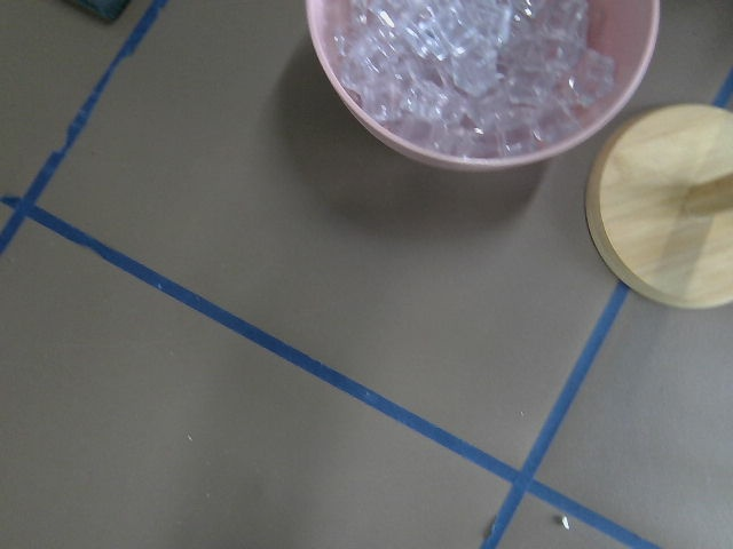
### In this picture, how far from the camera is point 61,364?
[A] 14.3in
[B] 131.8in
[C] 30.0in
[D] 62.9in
[A]

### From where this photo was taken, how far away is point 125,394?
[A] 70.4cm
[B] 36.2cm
[B]

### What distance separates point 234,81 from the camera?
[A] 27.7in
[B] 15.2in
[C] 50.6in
[B]

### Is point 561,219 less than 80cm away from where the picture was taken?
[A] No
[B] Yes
[B]

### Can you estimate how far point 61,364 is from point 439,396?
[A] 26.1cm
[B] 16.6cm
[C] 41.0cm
[A]

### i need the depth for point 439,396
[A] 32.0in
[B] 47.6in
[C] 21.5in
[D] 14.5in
[D]

